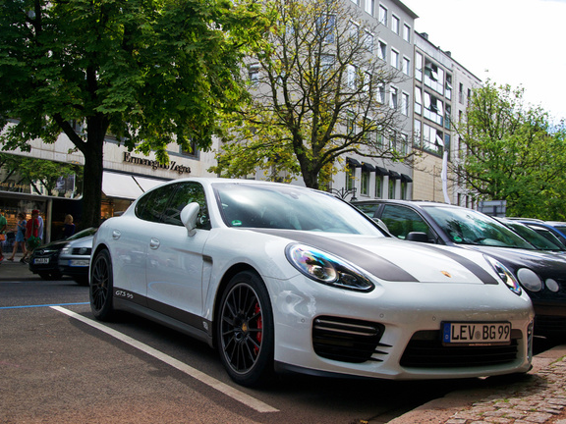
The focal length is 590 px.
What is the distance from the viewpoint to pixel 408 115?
48.2 metres

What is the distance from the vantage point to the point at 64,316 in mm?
6768

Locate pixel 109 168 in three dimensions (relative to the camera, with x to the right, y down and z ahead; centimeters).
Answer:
(-794, -200, 2696)

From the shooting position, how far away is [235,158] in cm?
2594

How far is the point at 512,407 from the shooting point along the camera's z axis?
11.1 ft

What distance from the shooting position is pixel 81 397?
3.62m

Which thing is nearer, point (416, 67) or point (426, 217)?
point (426, 217)

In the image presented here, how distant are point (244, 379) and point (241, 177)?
24218 millimetres

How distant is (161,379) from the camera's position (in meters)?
4.13

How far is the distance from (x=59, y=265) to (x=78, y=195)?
1383cm

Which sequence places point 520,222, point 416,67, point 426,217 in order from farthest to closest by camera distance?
point 416,67 → point 520,222 → point 426,217

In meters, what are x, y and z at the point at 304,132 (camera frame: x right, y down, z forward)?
(0.89, -3.36, 25.13)

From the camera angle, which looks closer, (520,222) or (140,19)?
(520,222)

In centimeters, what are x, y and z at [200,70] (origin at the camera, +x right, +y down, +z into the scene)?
(-201, -347, 1445)

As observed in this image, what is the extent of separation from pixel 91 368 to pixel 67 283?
905 cm

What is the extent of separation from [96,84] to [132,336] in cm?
1120

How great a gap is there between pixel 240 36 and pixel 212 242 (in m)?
13.1

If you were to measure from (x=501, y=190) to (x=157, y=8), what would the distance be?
26.3 m

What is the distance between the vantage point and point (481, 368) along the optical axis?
376cm

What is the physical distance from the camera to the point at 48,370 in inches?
168

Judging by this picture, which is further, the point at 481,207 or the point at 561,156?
the point at 561,156

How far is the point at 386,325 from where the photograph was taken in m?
3.51

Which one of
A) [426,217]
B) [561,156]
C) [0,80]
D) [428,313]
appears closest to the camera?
[428,313]
